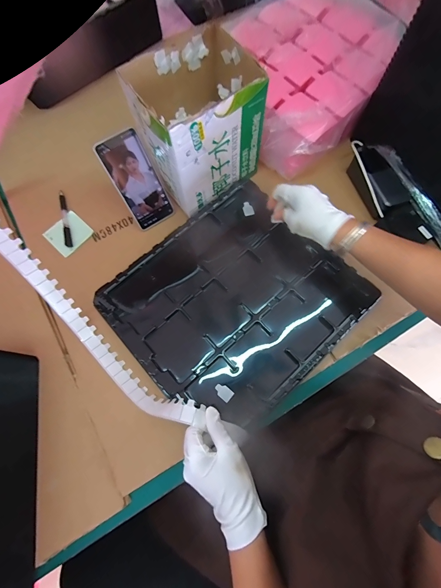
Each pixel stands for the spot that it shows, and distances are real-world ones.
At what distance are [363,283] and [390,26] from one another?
0.529 metres

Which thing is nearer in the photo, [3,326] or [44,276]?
[44,276]

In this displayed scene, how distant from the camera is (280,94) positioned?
52.8cm

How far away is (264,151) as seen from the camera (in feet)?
1.793

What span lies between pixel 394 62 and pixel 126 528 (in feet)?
2.907

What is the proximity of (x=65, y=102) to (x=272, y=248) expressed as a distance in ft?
2.025

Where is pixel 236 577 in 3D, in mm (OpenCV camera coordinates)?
(20, 336, 336)

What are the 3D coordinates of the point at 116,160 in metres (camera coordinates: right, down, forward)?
(-0.176, -0.226, 0.481)

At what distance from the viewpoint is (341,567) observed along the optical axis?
23.2cm

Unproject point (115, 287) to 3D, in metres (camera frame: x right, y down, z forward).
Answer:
(-0.183, -0.011, 0.492)

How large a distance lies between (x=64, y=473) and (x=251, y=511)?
334mm

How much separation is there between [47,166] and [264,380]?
2.035ft

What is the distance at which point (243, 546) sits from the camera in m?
0.337

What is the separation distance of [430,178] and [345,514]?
53.6cm

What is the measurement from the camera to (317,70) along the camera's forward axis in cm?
54.2

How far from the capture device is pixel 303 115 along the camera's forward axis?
0.477 meters

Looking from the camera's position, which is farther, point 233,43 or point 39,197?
point 39,197

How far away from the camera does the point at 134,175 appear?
1.653ft

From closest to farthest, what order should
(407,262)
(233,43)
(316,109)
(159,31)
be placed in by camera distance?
(407,262)
(233,43)
(316,109)
(159,31)

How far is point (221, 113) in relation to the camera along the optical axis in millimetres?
405

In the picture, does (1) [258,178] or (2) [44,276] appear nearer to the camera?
(2) [44,276]

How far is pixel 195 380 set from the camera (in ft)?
1.477

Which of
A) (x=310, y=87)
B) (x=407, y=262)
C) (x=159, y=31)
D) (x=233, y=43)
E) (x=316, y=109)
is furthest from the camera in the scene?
(x=159, y=31)
